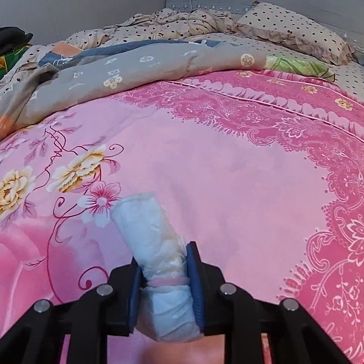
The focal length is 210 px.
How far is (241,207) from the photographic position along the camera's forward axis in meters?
0.207

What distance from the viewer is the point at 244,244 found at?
17.8 centimetres

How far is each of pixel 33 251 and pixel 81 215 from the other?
76 mm

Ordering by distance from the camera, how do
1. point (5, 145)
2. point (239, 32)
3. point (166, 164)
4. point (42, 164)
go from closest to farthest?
point (166, 164) → point (42, 164) → point (5, 145) → point (239, 32)

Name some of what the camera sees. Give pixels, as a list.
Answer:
- pillow (293, 29)

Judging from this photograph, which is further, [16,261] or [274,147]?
[274,147]

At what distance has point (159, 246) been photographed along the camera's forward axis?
10.0 cm

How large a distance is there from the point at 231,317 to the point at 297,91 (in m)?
0.470

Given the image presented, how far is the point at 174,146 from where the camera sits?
0.948 ft

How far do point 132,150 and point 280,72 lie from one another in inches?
18.93

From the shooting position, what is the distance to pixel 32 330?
42 mm

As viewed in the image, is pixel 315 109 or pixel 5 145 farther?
pixel 5 145

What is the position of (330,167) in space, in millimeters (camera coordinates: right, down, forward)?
(197, -24, 224)

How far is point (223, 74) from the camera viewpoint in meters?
0.479

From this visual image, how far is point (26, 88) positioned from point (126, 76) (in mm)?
280

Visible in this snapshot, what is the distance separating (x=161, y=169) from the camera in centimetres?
25.9

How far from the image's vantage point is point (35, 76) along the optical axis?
42.7 centimetres

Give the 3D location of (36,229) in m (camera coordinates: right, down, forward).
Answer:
(-0.183, 0.057, 0.212)
